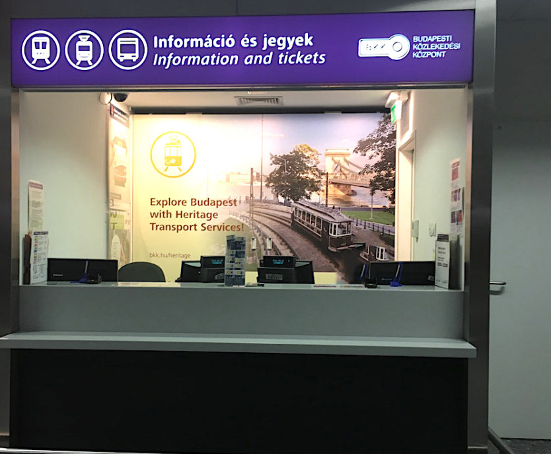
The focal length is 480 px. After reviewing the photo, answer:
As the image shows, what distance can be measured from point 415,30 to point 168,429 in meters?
2.88

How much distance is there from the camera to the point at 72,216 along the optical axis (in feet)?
14.6

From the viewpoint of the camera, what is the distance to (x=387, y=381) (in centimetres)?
286

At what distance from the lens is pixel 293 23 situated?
296 centimetres

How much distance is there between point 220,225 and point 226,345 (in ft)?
10.2

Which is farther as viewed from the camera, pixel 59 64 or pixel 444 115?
pixel 444 115

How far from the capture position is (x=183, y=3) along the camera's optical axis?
9.90 ft

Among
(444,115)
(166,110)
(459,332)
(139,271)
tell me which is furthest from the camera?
(166,110)

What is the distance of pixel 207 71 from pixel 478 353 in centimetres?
238

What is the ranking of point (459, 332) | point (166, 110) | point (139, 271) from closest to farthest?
point (459, 332) < point (139, 271) < point (166, 110)

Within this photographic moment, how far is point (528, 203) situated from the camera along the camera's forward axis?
372 cm

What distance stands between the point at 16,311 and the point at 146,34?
1.95m

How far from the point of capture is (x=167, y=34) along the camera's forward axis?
3.01 meters

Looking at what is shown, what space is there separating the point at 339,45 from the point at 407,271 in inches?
60.1

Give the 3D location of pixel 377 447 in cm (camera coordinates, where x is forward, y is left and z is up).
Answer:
(285, -62, -135)

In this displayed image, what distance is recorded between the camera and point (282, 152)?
19.0ft

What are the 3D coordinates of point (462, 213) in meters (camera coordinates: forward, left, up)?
(2.91, -1.15, 0.08)

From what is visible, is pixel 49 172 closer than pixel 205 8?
No

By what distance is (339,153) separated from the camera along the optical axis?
5717mm

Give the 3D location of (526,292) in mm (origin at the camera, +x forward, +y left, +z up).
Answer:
(3707, -1979, -517)

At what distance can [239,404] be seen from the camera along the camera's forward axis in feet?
9.60

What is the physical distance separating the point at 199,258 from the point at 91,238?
4.37ft
